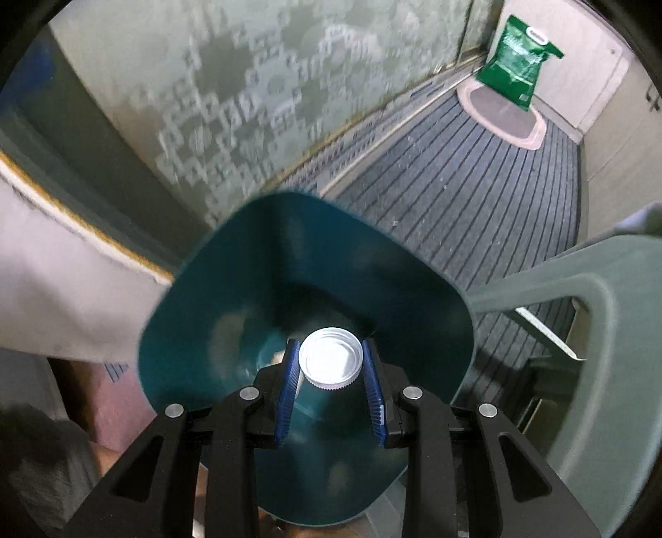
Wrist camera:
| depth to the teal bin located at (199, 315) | 22.4cm |
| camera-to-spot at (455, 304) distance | 17.7cm |
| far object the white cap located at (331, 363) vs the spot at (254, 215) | The spot at (254, 215) |
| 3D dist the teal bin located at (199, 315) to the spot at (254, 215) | 11.1cm |
